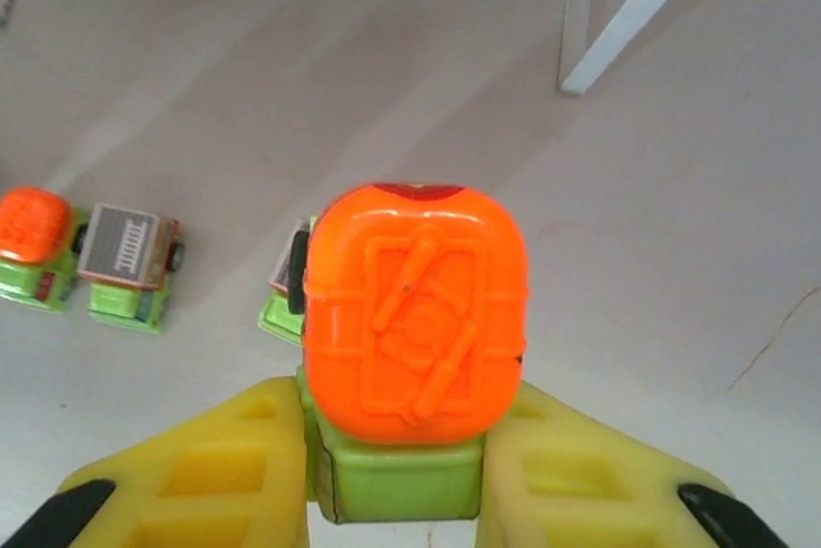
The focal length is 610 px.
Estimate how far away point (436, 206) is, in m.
0.065
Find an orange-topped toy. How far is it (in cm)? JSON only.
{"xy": [415, 277], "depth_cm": 6.3}
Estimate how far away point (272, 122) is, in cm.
28.3
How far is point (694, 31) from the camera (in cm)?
29.5
